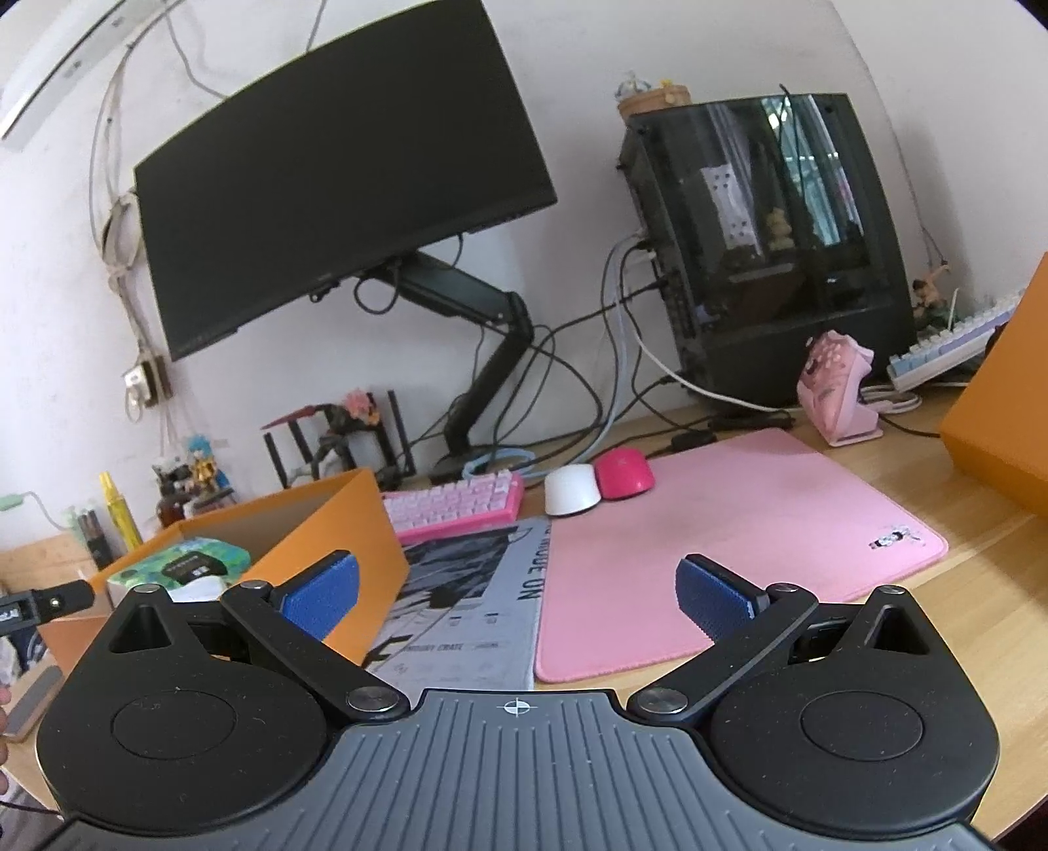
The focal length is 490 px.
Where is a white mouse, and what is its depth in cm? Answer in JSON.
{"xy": [574, 491], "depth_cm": 49.9}
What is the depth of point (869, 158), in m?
0.478
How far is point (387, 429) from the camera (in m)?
0.857
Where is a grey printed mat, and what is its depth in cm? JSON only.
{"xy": [472, 590], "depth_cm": 40.1}
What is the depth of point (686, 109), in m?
0.508
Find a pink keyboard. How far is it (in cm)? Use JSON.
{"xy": [452, 505], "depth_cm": 56.1}
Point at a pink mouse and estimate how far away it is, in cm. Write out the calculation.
Location: (626, 475)
Edges: (597, 481), (648, 464)
Size in pixels = √((648 - 597)² + (481 - 464)²) = 54 px
Physical size ≈ 5.7 cm
Depth = focal length · physical size / size in pixels = 490 · 5.7 / 54 = 51.7 cm
